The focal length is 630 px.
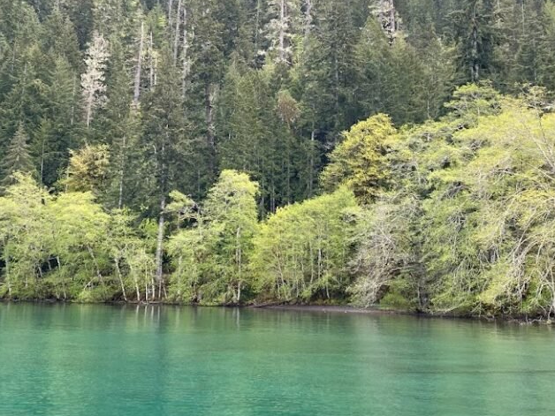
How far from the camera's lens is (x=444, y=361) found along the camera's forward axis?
23465 mm

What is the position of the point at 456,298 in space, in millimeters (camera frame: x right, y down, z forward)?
(11408, 5805, 40564)

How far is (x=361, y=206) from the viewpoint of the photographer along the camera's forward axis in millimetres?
54305

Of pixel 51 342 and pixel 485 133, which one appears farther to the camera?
pixel 485 133

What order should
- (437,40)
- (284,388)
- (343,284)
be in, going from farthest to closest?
(437,40) → (343,284) → (284,388)

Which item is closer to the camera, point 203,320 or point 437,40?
point 203,320

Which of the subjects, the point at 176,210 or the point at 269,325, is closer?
the point at 269,325

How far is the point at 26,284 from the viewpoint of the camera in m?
60.7

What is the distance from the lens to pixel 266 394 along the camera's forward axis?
17.3 m

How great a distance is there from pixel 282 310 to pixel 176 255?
12.7 m

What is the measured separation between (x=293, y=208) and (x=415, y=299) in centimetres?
1439

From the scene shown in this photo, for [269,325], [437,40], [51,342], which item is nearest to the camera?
[51,342]

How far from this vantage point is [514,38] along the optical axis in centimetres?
7843

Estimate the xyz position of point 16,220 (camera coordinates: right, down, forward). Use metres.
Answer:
(-25.60, 1.21, 61.68)

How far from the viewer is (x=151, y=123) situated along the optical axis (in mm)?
63924

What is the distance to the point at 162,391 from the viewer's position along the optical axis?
17491 millimetres

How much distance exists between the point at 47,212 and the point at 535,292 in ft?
149

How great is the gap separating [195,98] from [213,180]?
15.8m

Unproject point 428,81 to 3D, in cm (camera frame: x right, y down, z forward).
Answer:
(1624, -1362, 6849)

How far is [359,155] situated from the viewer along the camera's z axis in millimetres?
57427

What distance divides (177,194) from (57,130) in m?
26.2

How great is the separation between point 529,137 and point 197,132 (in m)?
42.8

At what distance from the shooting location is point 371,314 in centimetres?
4769
